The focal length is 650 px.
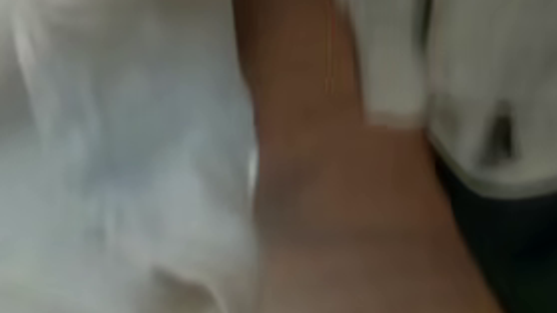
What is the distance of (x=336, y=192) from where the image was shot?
262 mm

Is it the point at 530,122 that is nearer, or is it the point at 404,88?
the point at 530,122

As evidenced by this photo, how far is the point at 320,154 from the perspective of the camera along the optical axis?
256mm

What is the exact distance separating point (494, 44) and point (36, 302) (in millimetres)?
185

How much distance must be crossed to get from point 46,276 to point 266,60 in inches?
4.61

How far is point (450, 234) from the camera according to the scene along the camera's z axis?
0.277 m

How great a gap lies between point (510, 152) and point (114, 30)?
139 millimetres

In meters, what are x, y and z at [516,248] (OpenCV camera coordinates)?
(0.083, 0.033, 0.240)

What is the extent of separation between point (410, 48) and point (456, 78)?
0.075ft

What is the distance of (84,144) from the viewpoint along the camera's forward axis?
0.230 m

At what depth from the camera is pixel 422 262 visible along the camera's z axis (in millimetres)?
278

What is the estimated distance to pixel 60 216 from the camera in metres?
0.235

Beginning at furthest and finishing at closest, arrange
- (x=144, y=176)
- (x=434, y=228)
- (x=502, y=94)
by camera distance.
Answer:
(x=434, y=228)
(x=144, y=176)
(x=502, y=94)

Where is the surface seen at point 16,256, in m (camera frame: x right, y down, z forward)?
(-0.101, 0.038, 0.237)

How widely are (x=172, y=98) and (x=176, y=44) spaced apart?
0.019m

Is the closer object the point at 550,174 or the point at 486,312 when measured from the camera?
the point at 550,174

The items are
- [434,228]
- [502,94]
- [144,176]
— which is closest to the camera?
[502,94]

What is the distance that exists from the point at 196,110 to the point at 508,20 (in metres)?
0.104

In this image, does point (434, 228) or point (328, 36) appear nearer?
point (328, 36)

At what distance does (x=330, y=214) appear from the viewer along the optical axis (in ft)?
0.865

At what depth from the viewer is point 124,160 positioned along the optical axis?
0.762 feet

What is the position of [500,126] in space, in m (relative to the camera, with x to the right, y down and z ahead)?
(0.070, -0.009, 0.221)

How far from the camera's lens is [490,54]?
0.209 metres
